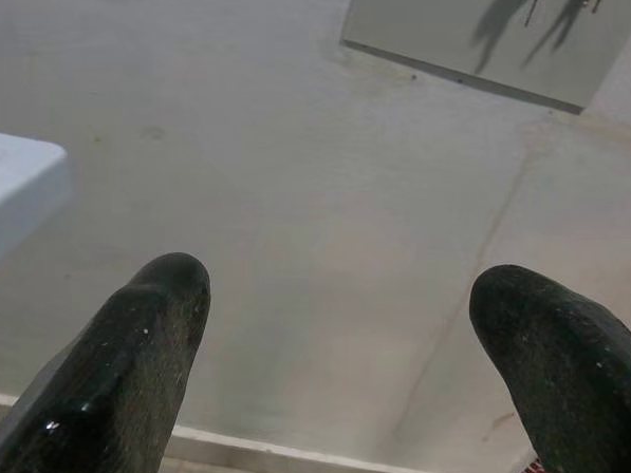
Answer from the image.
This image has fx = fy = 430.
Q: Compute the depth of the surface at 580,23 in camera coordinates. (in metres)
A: Estimated at 0.468 m.
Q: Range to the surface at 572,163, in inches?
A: Its depth is about 21.8 in.
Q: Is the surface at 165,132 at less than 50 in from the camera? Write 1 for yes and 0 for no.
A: 1
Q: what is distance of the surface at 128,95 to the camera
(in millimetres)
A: Around 518 mm.
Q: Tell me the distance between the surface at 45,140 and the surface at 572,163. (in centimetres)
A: Approximately 67.4 cm.
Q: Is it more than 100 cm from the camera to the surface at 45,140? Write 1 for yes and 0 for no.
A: 0
